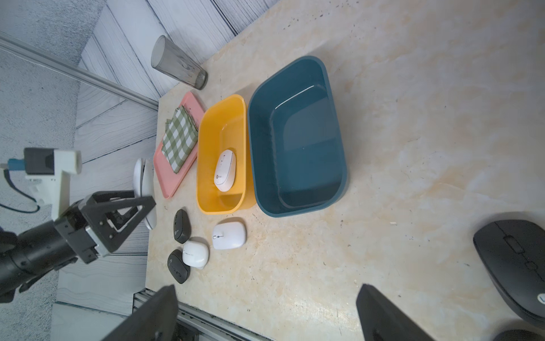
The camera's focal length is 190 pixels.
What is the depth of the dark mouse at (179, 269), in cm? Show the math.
Actual span ~ 8.2 cm
Edges: (171, 253), (185, 280)
Apparent span = sqrt((185 - 171)**2 + (280 - 253)**2) = 30 px
Depth = focal length * actual span / apparent span = 190 * 8.2 / 30 = 51.9 cm
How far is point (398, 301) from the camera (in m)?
0.258
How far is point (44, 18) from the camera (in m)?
0.515
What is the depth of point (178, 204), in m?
0.609
